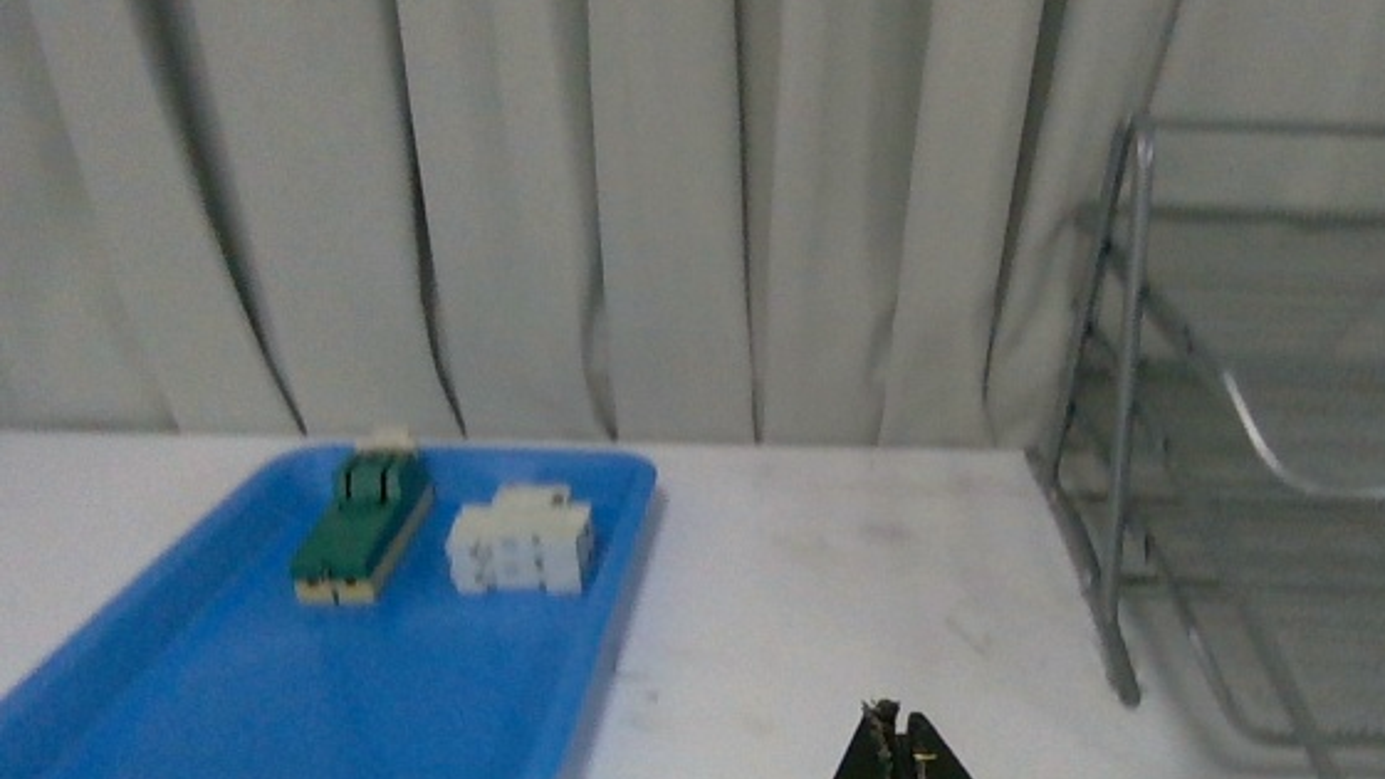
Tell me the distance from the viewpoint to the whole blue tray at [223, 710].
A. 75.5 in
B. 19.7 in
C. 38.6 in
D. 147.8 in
B
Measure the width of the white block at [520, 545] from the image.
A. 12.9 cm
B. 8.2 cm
B
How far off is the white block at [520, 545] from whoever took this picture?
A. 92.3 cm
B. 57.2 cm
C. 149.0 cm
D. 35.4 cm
B
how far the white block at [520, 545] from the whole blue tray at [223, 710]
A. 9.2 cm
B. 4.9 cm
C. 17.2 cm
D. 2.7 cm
C
